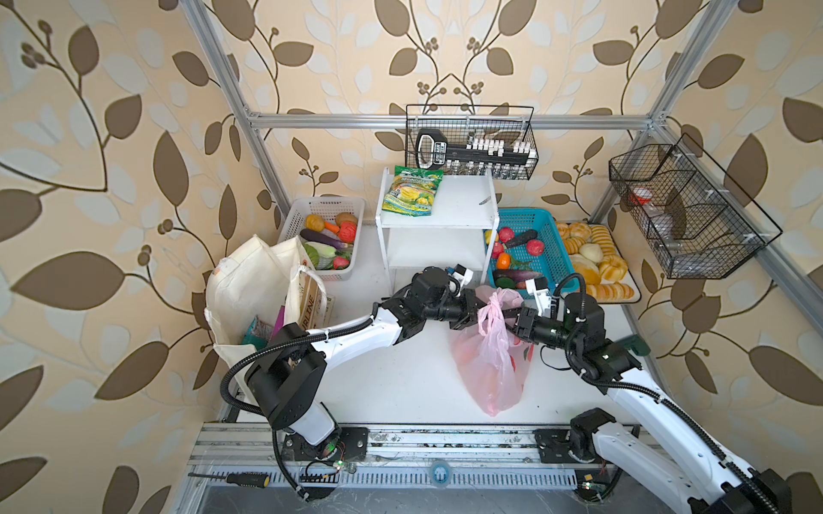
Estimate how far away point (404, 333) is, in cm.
61.6
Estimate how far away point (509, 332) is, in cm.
68.7
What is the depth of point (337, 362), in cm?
49.3
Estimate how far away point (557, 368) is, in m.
0.646
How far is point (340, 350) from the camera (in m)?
0.487
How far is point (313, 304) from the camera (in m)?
0.878
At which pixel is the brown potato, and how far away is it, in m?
(317, 223), 1.140 m
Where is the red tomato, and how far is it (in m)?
(347, 229), 1.093 m
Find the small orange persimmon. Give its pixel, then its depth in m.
(503, 258), 1.043 m
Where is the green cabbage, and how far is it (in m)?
(314, 258), 1.037 m
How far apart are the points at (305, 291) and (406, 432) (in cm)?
44.2
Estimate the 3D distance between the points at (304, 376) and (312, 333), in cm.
7.0
